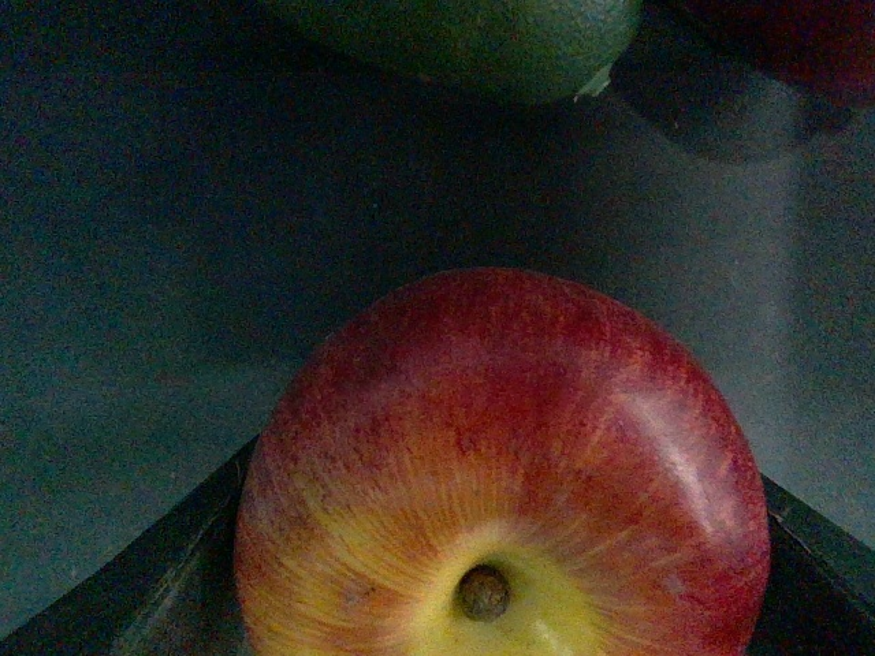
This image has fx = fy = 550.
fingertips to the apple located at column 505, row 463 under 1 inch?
No.
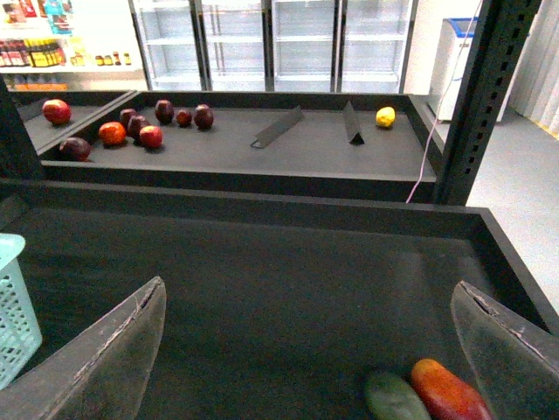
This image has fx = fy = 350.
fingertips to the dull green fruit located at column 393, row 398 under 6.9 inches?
No.
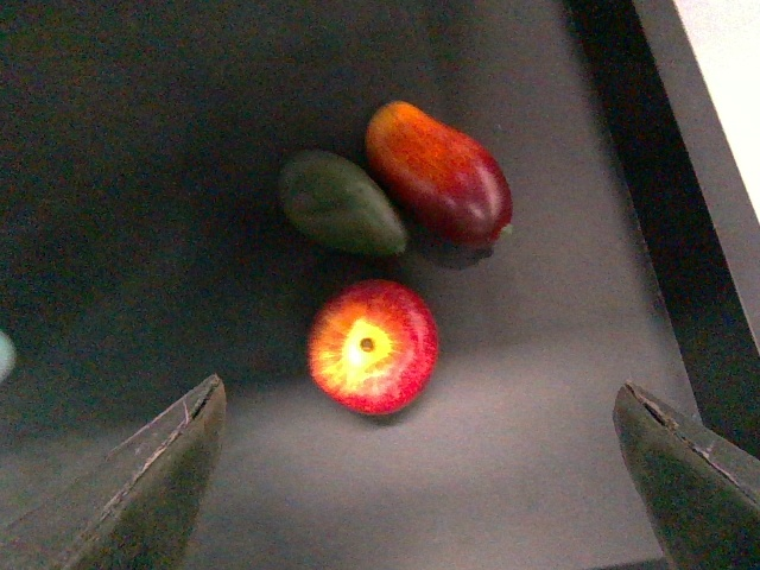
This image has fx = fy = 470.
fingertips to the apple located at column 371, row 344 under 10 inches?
Yes.
